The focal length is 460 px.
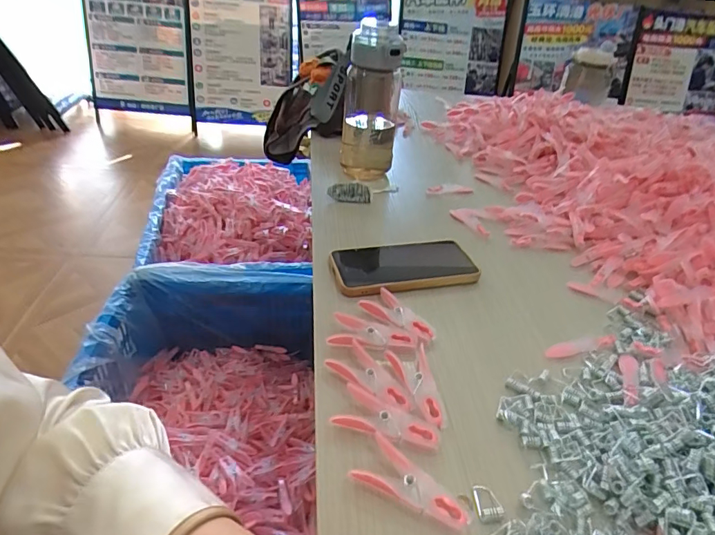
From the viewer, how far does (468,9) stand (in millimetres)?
2407

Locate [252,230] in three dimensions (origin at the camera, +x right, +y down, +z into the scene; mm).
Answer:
(-264, -94, 1167)

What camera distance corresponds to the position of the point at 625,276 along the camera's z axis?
0.53 metres

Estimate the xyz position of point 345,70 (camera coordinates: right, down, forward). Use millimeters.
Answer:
(-16, -272, 642)

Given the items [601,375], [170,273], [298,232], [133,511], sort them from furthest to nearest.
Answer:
[298,232]
[170,273]
[601,375]
[133,511]

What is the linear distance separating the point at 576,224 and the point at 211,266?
76.2cm

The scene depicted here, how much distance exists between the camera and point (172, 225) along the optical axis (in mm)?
1208

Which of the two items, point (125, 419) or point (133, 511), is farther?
point (125, 419)

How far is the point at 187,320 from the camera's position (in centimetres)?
105.0

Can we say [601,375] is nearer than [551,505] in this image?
No

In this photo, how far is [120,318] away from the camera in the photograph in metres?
0.92

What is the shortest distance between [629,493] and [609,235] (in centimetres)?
36.8

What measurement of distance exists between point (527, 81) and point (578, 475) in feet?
7.71

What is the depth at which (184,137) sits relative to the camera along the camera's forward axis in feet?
8.56

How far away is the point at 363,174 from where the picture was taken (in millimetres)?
711

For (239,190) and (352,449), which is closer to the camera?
(352,449)

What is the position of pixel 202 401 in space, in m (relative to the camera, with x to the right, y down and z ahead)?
(-0.310, 0.267, 0.924)

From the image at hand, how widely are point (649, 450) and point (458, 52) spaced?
2.44 meters

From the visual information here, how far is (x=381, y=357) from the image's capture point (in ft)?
1.29

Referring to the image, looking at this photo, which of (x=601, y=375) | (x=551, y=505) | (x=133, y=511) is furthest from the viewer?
(x=601, y=375)

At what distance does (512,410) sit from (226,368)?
773 mm

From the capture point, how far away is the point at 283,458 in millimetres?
824

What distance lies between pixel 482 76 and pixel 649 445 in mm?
2494
